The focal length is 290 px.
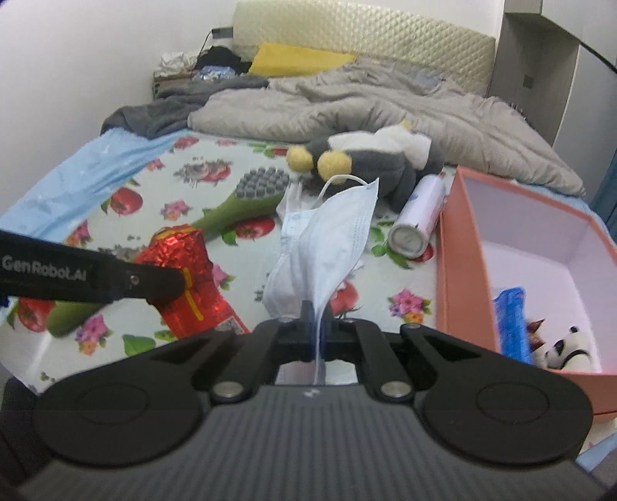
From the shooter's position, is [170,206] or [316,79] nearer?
[170,206]

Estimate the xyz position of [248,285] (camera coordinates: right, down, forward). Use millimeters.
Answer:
(-81, 60, 353)

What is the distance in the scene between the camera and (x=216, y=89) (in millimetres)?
958

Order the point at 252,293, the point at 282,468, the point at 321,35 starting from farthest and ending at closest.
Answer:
the point at 321,35 → the point at 252,293 → the point at 282,468

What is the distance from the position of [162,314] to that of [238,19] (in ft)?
7.17

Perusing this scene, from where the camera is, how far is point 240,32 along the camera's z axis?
5.296 ft

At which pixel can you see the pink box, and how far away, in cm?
(455, 246), 33.0 cm

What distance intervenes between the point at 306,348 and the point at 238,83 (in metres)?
1.14

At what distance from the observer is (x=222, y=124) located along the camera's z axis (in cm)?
71.1

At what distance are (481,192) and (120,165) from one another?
769 millimetres

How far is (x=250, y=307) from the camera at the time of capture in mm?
327

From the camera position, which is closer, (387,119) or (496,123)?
(387,119)

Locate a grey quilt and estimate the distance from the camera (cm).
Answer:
[385,103], 67.6 cm

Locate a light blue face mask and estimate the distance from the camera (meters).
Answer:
(324, 239), 0.159 meters

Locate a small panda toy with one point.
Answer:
[567, 347]

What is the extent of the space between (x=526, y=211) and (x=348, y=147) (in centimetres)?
33.6

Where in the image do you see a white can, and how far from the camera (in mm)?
(417, 219), 397 mm

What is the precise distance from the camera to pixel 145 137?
715 mm

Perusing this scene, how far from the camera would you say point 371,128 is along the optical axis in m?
0.67

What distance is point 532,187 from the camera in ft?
2.17

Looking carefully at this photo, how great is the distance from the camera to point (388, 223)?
47.7 cm

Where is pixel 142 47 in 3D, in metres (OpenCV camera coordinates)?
(-1.098, -1.231, 1.294)
